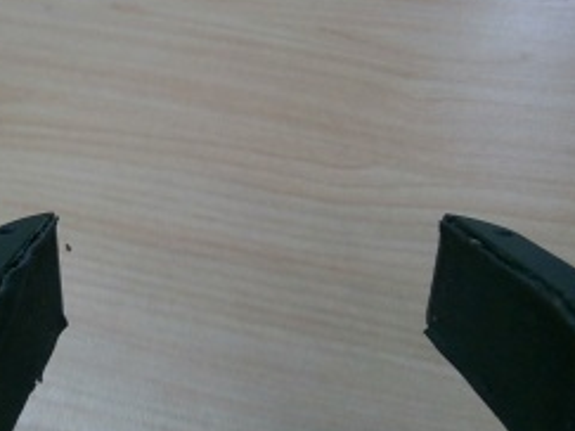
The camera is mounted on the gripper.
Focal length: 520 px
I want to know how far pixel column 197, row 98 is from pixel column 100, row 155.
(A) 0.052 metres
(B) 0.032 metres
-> (A)
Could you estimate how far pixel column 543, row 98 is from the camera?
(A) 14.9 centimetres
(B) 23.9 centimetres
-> (B)
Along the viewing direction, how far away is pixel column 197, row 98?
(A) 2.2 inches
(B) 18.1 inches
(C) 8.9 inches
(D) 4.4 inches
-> (C)
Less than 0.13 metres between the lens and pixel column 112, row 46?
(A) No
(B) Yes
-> (A)
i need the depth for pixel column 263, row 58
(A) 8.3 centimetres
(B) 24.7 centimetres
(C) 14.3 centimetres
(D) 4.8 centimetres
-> (B)
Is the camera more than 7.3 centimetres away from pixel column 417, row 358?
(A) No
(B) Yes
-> (B)
